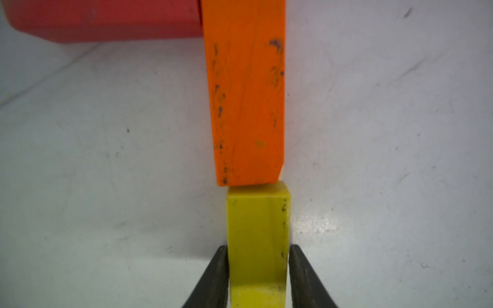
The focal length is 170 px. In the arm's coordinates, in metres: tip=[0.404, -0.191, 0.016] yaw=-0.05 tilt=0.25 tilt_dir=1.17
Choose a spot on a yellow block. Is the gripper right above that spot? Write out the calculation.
Yellow block: pixel (257, 219)
Where the gripper would land: (255, 252)
Gap right in the picture ≈ 0.001 m
Gap up in the picture ≈ 0.029 m
Picture right, in the arm's axes = (cos(yaw), sin(yaw)) = (cos(-0.05), sin(-0.05)) = (0.999, -0.050)
Picture up, in the arm's axes = (-sin(yaw), cos(yaw)) = (0.050, 0.999)
Move = gap right * picture right + gap up * picture up = 0.001 * (0.999, -0.050) + 0.029 * (0.050, 0.999) = (0.002, 0.029) m
New position = tip + move = (0.404, -0.191) + (0.002, 0.029) = (0.406, -0.162) m
Distance to move = sqrt(0.002^2 + 0.029^2) = 0.029 m
Lined up (within 0.02 m)? 0.029 >= 0.02, so no
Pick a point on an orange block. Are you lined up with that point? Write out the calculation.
Orange block: pixel (247, 93)
Where the gripper would land: (255, 252)
Gap right in the picture ≈ -0.004 m
Gap up in the picture ≈ 0.076 m
Picture right, in the arm's axes = (cos(yaw), sin(yaw)) = (cos(-0.05), sin(-0.05)) = (0.999, -0.050)
Picture up, in the arm's axes = (-sin(yaw), cos(yaw)) = (0.050, 0.999)
Move = gap right * picture right + gap up * picture up = -0.004 * (0.999, -0.050) + 0.076 * (0.050, 0.999) = (0.000, 0.076) m
New position = tip + move = (0.404, -0.191) + (0.000, 0.076) = (0.404, -0.115) m
Distance to move = sqrt(0.000^2 + 0.076^2) = 0.076 m
Lined up (within 0.02 m)? 0.076 >= 0.02, so no
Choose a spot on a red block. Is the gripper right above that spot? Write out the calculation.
Red block: pixel (101, 19)
Where the gripper would land: (255, 252)
Gap right in the picture ≈ -0.048 m
Gap up in the picture ≈ 0.096 m
Picture right, in the arm's axes = (cos(yaw), sin(yaw)) = (cos(-0.05), sin(-0.05)) = (0.999, -0.050)
Picture up, in the arm's axes = (-sin(yaw), cos(yaw)) = (0.050, 0.999)
Move = gap right * picture right + gap up * picture up = -0.048 * (0.999, -0.050) + 0.096 * (0.050, 0.999) = (-0.043, 0.098) m
New position = tip + move = (0.404, -0.191) + (-0.043, 0.098) = (0.361, -0.093) m
Distance to move = sqrt((-0.043)^2 + 0.098^2) = 0.107 m
Lined up (within 0.02 m)? 0.107 >= 0.02, so no
